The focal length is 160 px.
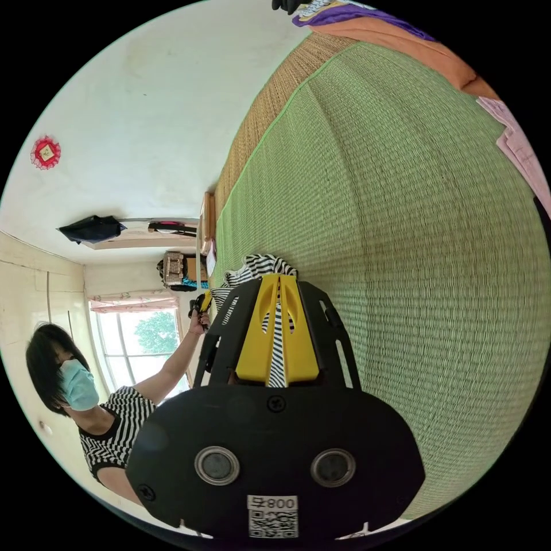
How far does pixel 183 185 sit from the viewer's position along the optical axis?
2.922 ft

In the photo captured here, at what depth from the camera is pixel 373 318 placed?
0.480 ft

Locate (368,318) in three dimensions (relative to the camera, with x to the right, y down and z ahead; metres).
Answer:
(0.096, 0.041, 0.151)

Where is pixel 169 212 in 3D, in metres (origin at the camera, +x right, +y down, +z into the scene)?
(-0.988, -0.610, 1.199)

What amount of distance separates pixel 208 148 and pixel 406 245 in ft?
3.101

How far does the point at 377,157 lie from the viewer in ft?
0.403

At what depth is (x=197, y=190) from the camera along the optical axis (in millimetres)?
980

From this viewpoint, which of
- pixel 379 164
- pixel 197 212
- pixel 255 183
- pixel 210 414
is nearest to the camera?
pixel 210 414

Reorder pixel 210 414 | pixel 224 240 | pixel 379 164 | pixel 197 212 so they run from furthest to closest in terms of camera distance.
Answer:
pixel 197 212 > pixel 224 240 > pixel 379 164 > pixel 210 414

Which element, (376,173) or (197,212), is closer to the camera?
(376,173)

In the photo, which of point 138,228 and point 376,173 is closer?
point 376,173

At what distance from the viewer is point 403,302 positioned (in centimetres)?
12.1

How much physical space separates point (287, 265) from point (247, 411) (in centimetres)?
24.6

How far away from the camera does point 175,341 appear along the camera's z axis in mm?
3181

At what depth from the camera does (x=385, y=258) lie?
5.31 inches

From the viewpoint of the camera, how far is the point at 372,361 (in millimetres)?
143

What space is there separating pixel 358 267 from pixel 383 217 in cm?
5.9

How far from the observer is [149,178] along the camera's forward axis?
27.41 inches

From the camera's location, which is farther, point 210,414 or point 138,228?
point 138,228

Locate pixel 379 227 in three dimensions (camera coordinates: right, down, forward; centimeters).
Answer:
(10.1, -5.1, 13.7)

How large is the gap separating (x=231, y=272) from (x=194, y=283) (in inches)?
102.70

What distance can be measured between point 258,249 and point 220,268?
545 millimetres
